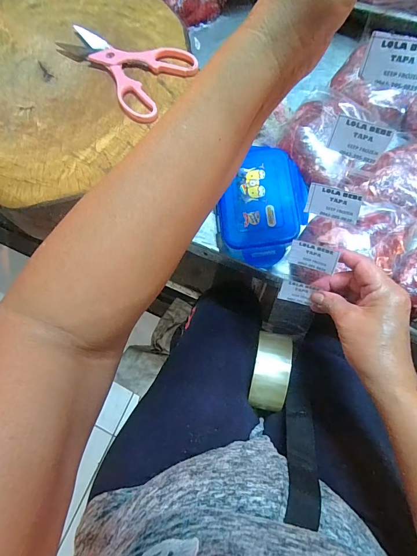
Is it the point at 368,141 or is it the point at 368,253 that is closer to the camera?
the point at 368,141

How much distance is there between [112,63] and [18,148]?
168 mm

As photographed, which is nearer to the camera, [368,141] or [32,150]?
[368,141]

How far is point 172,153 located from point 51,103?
344 millimetres

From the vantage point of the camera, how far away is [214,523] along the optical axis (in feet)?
0.830

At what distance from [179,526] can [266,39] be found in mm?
338

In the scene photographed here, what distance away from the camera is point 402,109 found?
443mm

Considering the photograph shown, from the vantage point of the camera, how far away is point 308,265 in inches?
13.22

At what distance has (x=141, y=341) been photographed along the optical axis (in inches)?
41.86

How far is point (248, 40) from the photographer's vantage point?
178mm

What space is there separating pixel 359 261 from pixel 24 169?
40.6cm

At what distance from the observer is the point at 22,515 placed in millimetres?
136

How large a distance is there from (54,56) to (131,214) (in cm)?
41.2

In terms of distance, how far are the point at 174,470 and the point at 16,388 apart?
24.8cm

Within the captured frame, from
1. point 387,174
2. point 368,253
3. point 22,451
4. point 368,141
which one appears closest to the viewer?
point 22,451

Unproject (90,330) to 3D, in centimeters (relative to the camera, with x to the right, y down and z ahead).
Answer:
(-7.5, 3.3, 20.4)

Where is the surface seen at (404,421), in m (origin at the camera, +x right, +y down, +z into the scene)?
(0.165, 0.121, 0.272)

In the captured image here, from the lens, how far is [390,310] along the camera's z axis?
11.40 inches

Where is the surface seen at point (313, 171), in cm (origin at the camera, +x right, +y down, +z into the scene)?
(14.3, -14.5, 44.1)

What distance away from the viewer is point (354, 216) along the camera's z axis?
0.286 metres

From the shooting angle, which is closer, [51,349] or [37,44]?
[51,349]

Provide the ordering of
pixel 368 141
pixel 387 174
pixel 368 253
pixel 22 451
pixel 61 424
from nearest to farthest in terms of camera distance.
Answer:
1. pixel 22 451
2. pixel 61 424
3. pixel 368 141
4. pixel 368 253
5. pixel 387 174

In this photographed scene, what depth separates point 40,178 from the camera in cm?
39.8
